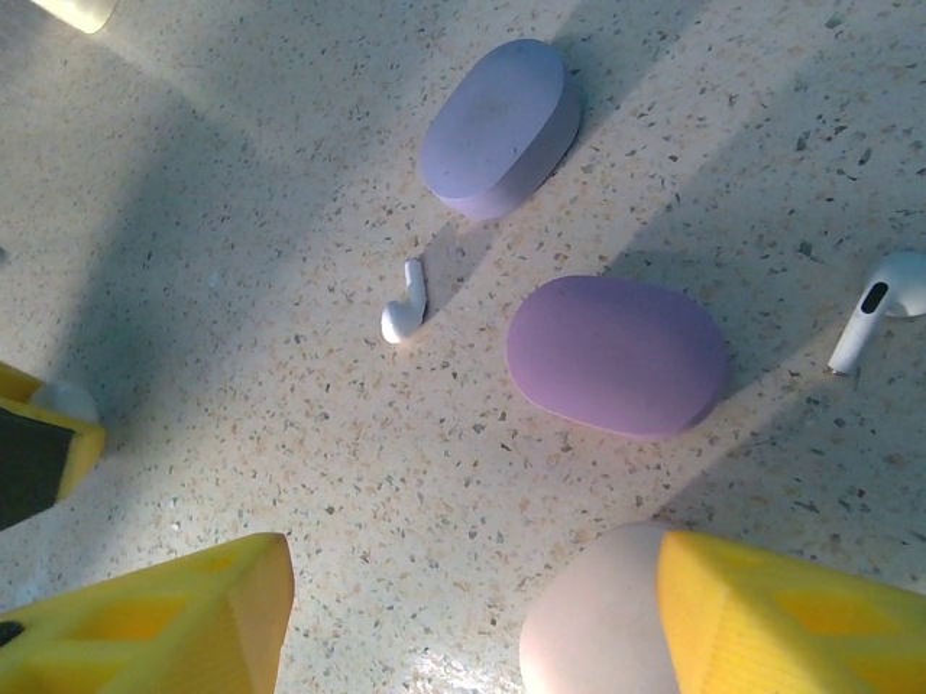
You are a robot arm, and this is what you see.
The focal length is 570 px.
(1) What is the forward (approach-axis) distance from the jaw tips to the purple case @ (618, 354)? No need to be exact.
Solution: 6 cm.
(2) Find the offset of the pale pink case @ (593, 629) from the fingertip point, expressed in the gripper frame. No need to be exact.
Solution: It's 3 cm to the right, 5 cm down and 2 cm forward.
(3) How far would my fingertips travel in a straight line to get to the lavender case @ (499, 123)? No need to be exact.
Solution: 14 cm away.
(4) Checking alignment with the purple case @ (618, 354): does the arm go left or right?
Solution: My answer: right.
